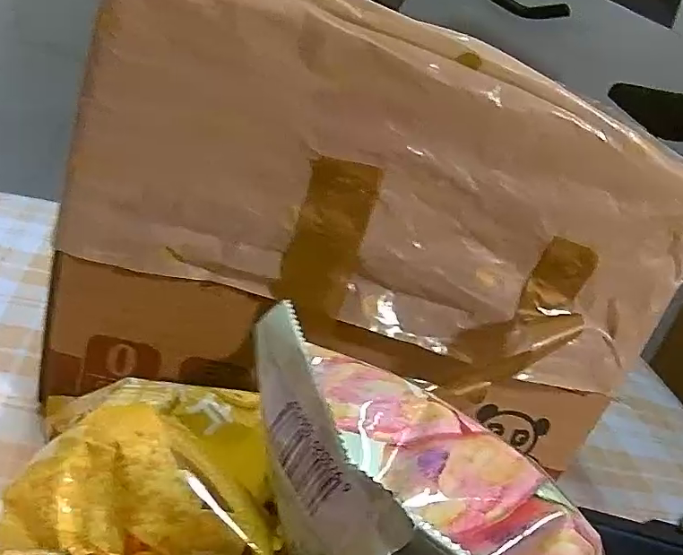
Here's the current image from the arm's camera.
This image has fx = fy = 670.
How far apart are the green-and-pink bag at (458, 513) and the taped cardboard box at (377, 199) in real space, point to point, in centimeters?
14.9 centimeters

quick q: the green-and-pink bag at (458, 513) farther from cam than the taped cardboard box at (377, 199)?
No

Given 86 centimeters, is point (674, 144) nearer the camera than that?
No

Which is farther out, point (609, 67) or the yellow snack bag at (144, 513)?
Point (609, 67)

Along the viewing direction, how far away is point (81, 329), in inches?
11.4 inches

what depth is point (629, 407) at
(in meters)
0.577 meters

